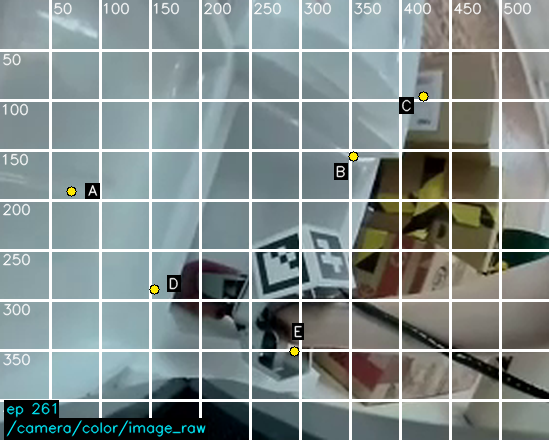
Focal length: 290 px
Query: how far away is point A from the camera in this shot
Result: 160 mm.
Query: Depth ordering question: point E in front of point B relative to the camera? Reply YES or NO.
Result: YES.
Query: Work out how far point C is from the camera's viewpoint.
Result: 655 mm.
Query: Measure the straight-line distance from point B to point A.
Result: 381 mm.
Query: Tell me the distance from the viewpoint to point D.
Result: 255 mm.
